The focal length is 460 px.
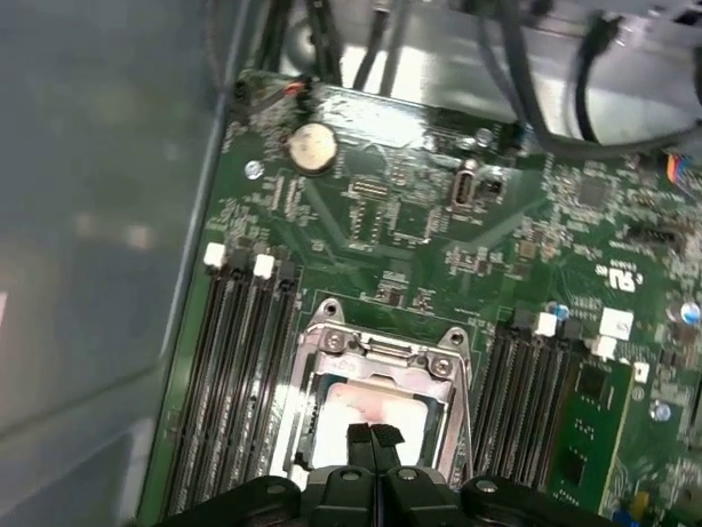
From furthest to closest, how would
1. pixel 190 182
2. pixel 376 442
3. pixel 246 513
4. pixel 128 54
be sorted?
pixel 190 182 → pixel 376 442 → pixel 128 54 → pixel 246 513

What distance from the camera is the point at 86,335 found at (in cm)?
13.0

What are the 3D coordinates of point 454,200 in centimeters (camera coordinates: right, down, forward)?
(4.2, -2.5, 18.5)

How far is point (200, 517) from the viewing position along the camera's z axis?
0.287ft

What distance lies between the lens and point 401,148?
19.9 centimetres

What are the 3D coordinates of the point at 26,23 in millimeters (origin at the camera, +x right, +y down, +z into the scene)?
(-61, -46, 85)

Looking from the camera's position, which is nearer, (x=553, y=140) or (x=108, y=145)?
(x=108, y=145)

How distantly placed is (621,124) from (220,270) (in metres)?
0.194

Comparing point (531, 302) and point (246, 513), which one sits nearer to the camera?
point (246, 513)

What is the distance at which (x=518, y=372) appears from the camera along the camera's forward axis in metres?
0.194

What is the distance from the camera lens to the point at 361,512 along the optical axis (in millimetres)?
91

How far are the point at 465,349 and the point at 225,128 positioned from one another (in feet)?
0.467

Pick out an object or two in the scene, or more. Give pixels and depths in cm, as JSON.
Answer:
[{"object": "cpu cover", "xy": [375, 353], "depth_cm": 19.1}]

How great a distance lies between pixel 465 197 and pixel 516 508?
0.119 m

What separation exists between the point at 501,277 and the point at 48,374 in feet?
0.549

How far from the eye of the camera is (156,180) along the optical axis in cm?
15.3

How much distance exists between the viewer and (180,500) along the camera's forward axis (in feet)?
0.637

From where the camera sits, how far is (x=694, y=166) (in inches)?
7.82
